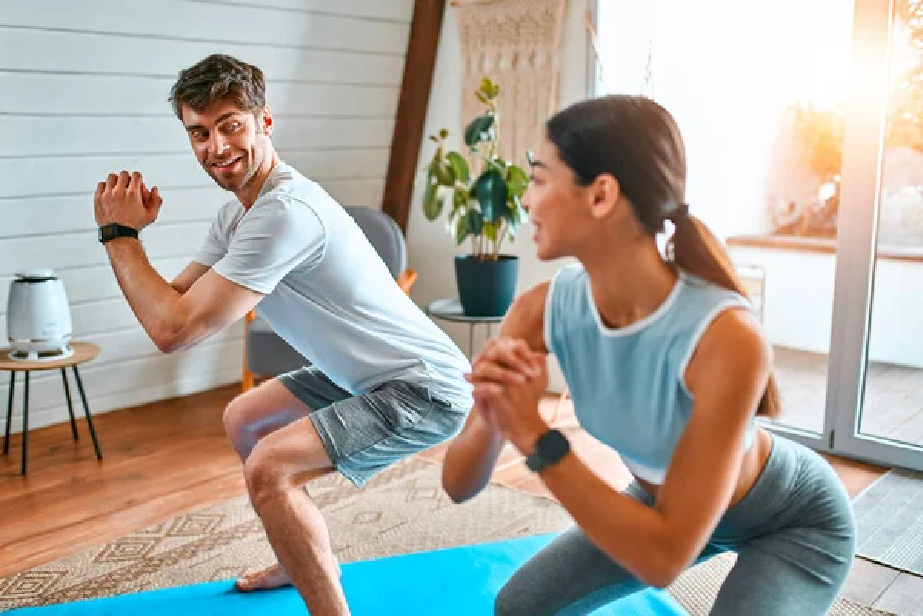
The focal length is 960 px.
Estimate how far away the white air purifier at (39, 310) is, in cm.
312.7
